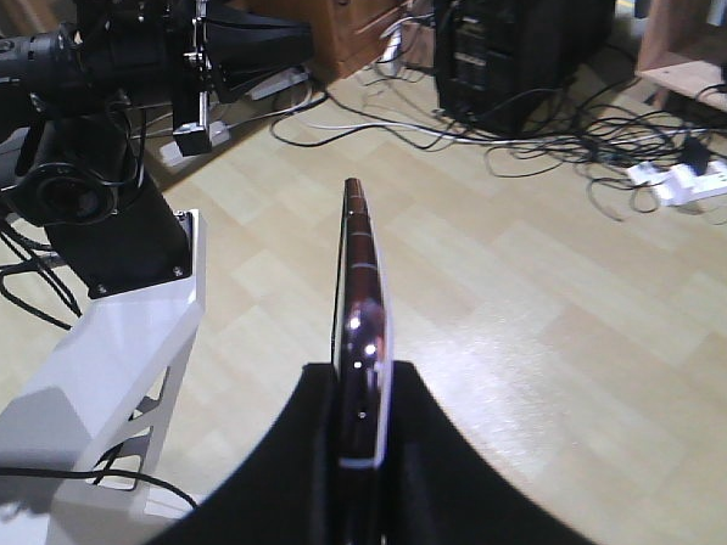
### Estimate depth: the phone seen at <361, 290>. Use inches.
It's about 4.3 inches away.

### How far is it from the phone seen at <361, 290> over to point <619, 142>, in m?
1.717 metres or so.

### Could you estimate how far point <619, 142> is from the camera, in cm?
The depth is 163.9 centimetres.

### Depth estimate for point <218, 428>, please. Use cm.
It's roughly 130.8 centimetres from the lens.

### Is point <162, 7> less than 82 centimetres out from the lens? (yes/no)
yes

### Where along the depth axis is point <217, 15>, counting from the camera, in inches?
It's about 15.5 inches away.

